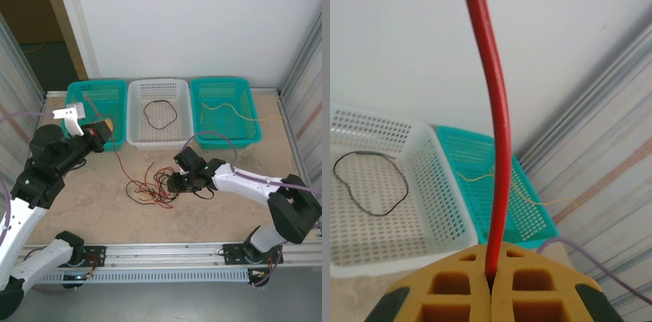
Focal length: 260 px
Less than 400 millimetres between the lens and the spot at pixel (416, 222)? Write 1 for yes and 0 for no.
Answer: 0
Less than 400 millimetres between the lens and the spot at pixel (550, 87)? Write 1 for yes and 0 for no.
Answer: 0
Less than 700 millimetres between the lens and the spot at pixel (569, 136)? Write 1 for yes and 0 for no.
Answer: 0
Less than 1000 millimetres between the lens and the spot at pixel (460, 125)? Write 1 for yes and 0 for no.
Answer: 1
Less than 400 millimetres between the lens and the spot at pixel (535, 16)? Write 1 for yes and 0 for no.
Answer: 0
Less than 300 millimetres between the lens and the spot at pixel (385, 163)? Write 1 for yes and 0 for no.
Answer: 0
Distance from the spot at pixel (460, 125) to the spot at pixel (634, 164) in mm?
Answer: Roughly 546 millimetres.
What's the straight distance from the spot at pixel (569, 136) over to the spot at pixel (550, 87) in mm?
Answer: Roughly 187 millimetres.
